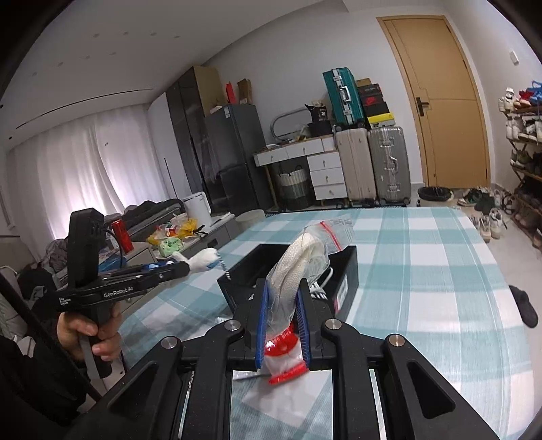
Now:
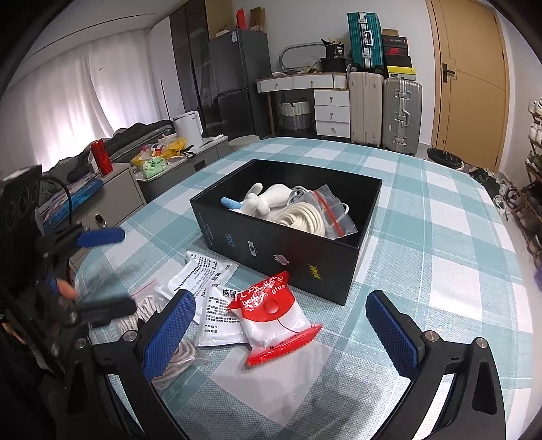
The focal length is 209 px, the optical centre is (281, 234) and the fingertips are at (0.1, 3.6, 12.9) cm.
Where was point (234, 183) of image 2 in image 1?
[248, 265]
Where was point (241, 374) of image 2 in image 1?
[264, 395]
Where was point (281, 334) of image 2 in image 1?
[290, 363]
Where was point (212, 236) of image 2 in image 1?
[236, 305]
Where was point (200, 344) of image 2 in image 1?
[235, 377]
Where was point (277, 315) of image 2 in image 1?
[287, 350]
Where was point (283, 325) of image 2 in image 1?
[291, 356]
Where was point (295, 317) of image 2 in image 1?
[298, 351]
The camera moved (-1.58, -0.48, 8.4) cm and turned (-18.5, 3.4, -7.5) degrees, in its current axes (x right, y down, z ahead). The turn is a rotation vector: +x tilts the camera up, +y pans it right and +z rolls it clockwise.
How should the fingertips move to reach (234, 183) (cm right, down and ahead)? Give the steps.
Same point in image 1: (248, 265)
Lens distortion: small
Corrected for the turn = (248, 265) rotated by (18.5, -3.4, 7.5) degrees = (235, 192)
Disparity in y = 192 - 183 = 9 px, too small to triangulate
Estimated depth ~ 25.4 cm
Right of the camera ~ -6.0 cm
Down from the camera ~ -6.4 cm
From the fingertips = (right, down, depth) - fingertips = (-6.0, -6.4, 25.4) - (0.1, 3.6, 12.9) = (-6.1, -10.0, 12.5) cm
Would the fingertips close on that exact spot? no
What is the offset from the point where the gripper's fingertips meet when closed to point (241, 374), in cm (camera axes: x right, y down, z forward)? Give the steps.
Same point in image 1: (264, 395)
Lens distortion: too large to triangulate
Estimated depth ~ 13.7 cm
Right of the camera ~ -3.2 cm
Down from the camera ~ 11.2 cm
From the fingertips = (right, down, depth) - fingertips = (-3.2, 11.2, 13.7) - (0.1, 3.6, 12.9) = (-3.3, 7.6, 0.8) cm
Would the fingertips close on that exact spot? no
